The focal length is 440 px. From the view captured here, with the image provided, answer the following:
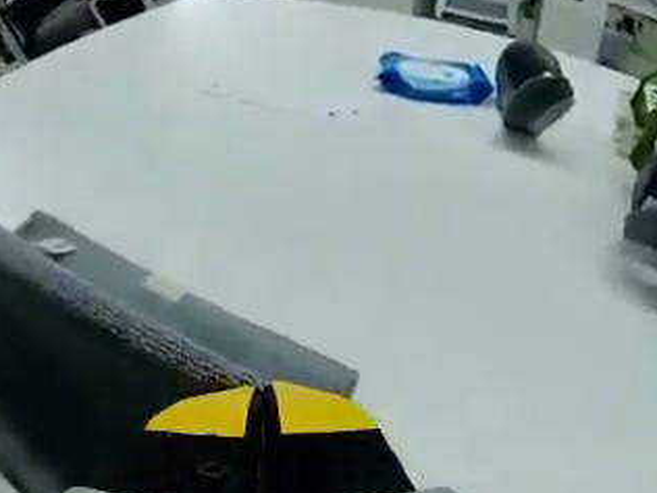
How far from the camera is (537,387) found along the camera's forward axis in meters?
0.298

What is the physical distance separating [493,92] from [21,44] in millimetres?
2371

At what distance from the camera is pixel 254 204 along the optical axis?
42.5cm

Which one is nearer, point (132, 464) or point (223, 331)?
point (132, 464)

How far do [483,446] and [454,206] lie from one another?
0.250 metres

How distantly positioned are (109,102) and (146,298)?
40.1cm

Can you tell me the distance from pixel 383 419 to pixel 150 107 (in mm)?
516

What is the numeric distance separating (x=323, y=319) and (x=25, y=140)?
0.481m

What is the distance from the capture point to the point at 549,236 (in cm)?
41.8

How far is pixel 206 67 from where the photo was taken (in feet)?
2.214

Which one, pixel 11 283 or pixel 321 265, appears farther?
pixel 321 265

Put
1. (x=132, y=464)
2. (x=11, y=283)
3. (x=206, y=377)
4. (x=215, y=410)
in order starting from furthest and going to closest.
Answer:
1. (x=11, y=283)
2. (x=206, y=377)
3. (x=215, y=410)
4. (x=132, y=464)

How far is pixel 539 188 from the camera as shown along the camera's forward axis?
0.477 meters

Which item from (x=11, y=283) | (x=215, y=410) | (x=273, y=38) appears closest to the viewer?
(x=215, y=410)

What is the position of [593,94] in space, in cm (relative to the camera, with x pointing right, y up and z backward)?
(53.0, 26.6, -70.8)

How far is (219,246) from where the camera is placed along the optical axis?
382mm

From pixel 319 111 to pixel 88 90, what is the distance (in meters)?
0.388

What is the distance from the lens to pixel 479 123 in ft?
1.894

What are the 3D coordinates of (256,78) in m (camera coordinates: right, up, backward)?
(-0.108, 0.263, -0.647)

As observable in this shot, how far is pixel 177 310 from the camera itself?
0.324m

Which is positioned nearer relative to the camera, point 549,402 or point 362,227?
point 549,402

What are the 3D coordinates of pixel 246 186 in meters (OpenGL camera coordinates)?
(-0.084, 0.062, -0.446)

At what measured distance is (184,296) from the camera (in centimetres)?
33.6
